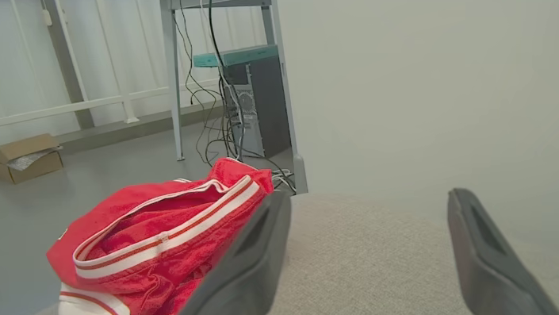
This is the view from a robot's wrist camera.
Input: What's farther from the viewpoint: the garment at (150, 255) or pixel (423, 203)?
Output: pixel (423, 203)
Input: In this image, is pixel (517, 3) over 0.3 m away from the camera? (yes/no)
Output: Yes
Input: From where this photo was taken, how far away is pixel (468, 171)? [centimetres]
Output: Depth: 69.2 cm.
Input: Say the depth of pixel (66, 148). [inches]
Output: 86.1 in.
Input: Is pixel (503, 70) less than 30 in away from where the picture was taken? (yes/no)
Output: Yes
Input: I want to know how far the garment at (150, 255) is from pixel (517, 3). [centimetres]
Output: Straight line: 58.9 cm.
